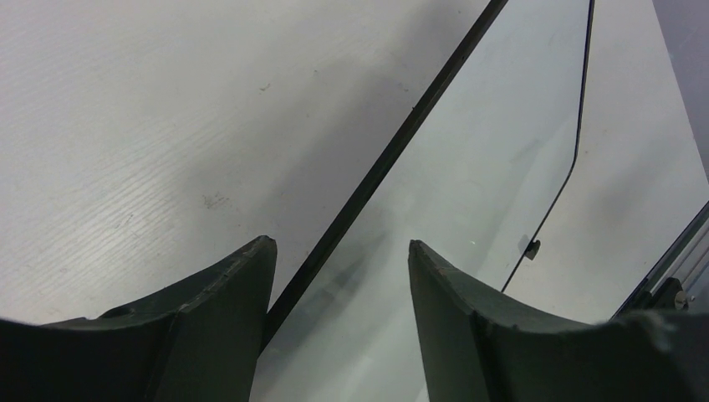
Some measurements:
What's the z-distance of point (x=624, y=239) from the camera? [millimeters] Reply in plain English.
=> From the lens, point (x=624, y=239) is about 502 mm away.
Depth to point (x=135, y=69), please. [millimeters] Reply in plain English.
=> The distance from the camera to point (x=135, y=69) is 264 mm.
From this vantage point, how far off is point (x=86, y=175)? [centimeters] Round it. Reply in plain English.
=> The range from the camera to point (x=86, y=175) is 26 cm.
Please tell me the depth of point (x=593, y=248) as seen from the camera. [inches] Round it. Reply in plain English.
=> From the lens, point (x=593, y=248) is about 19 in away.
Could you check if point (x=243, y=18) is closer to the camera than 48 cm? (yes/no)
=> yes
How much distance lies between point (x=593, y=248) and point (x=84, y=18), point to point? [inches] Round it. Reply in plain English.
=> As the crow flies, point (x=593, y=248) to point (x=84, y=18) is 23 in.
